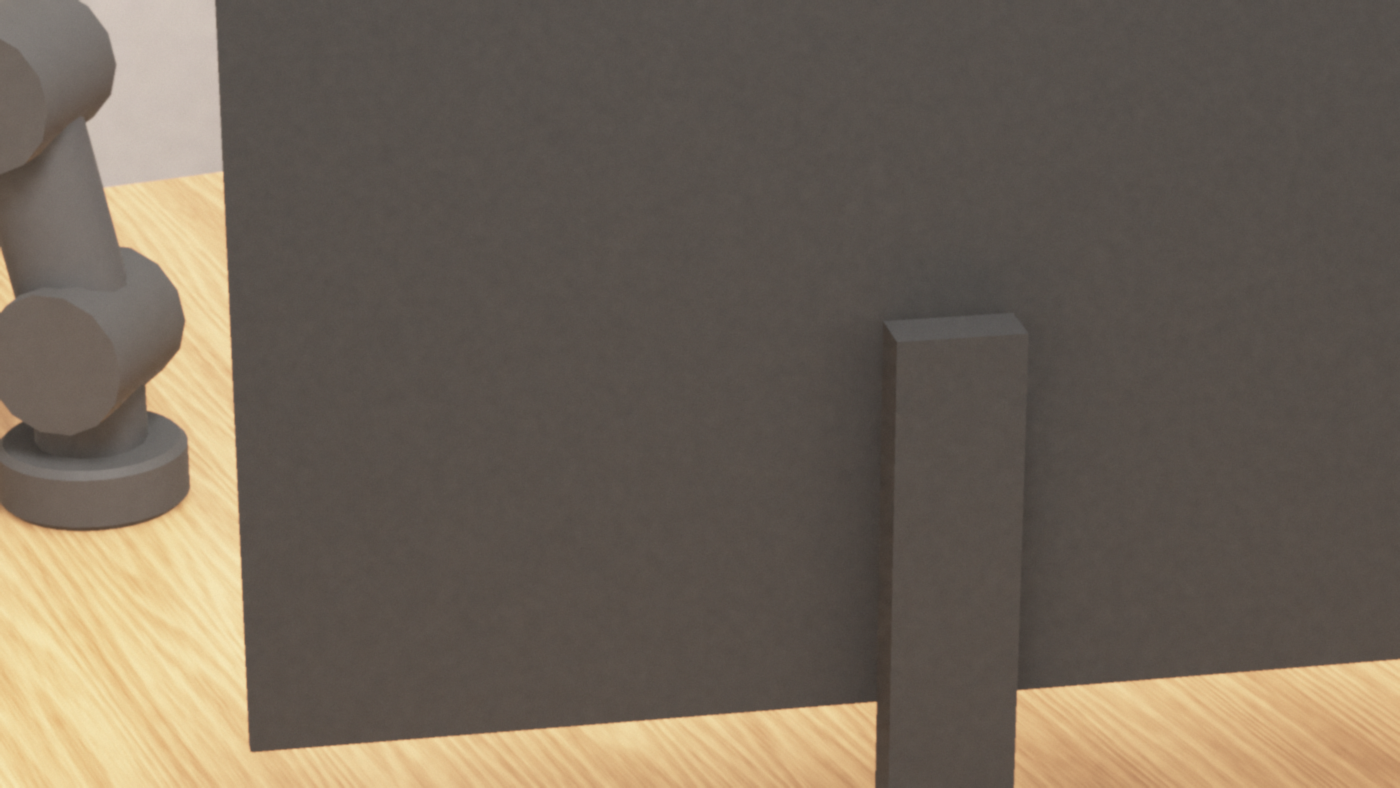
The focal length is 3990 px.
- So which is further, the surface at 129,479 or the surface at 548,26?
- The surface at 129,479.
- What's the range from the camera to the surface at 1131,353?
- 1.67 m.
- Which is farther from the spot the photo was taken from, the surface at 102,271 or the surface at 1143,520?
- The surface at 102,271.
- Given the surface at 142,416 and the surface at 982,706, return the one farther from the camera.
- The surface at 142,416.
